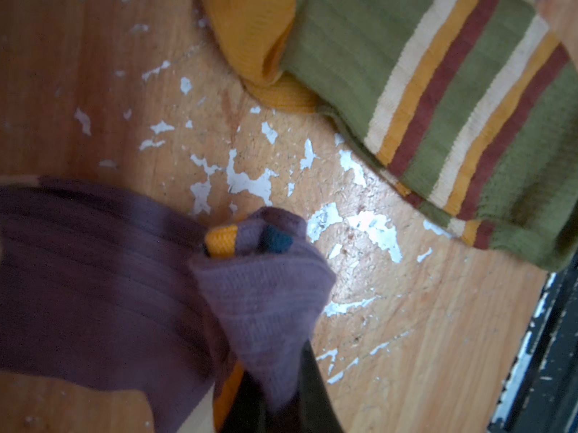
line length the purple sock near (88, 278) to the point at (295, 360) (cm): 11.4
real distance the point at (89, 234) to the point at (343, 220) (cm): 12.9
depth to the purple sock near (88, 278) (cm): 11.9
